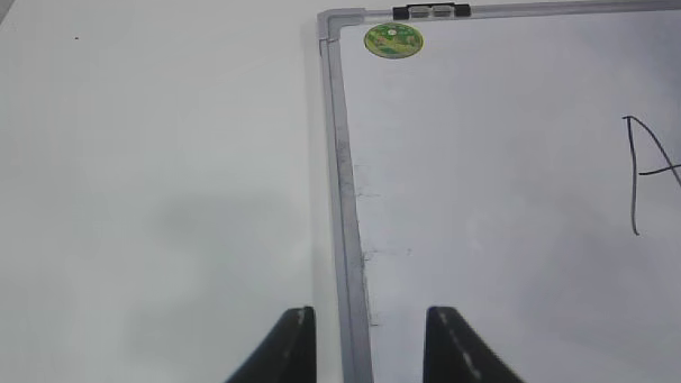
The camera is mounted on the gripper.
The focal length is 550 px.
### how to center the jaws on the round green sticker at (395,40)? left or right, up or down, how much
A rough figure will do.
3 centimeters right, 3 centimeters up

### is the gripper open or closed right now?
it's open

### Quick check: fingertips to the round green sticker at (395,40), along the approach axis, how far? A rough figure will do.
43 centimeters

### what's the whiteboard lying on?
it's lying on a plain white surface.

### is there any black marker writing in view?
yes, there is

